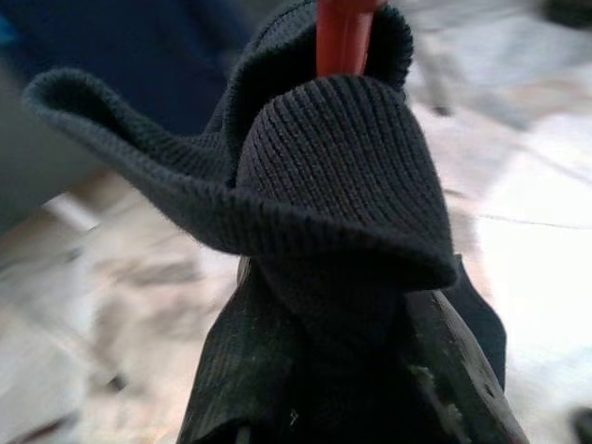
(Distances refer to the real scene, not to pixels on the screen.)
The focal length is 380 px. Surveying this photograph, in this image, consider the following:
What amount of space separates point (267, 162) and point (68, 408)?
3.463 feet

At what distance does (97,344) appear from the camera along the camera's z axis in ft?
3.06

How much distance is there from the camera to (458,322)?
6.2cm

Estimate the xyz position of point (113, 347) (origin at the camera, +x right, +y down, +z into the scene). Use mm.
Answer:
(-443, 305, 916)

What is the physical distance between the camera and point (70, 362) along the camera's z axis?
0.92 m

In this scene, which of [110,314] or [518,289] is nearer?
[518,289]

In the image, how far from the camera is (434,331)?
56mm

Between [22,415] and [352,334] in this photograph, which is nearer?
[352,334]

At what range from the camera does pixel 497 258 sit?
0.81 meters

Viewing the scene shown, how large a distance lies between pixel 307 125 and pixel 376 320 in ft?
0.10

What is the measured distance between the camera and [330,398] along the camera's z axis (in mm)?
60

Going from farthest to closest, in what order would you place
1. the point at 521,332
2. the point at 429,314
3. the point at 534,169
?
1. the point at 534,169
2. the point at 521,332
3. the point at 429,314

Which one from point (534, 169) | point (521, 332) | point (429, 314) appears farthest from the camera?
point (534, 169)

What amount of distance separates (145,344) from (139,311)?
9.2 cm

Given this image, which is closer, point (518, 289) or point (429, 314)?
point (429, 314)

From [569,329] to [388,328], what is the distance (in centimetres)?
85.0

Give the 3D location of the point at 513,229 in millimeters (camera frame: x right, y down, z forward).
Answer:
(490, 17, 834)

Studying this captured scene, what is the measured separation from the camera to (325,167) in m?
0.06

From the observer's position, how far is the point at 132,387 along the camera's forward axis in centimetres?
85.6

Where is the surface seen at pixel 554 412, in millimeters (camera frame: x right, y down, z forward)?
(452, 333, 648)

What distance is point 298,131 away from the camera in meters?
0.06

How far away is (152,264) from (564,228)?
1.00m

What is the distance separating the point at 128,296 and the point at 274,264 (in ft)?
3.39
